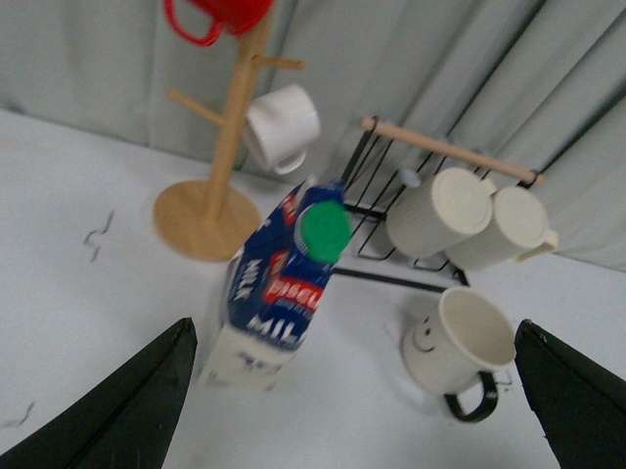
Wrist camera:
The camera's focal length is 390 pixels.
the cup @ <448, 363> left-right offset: right by 0.121 m
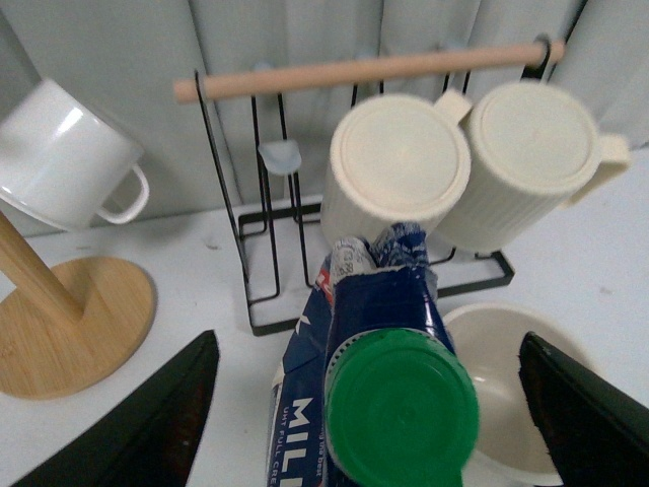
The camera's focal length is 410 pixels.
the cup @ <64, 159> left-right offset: left by 0.155 m
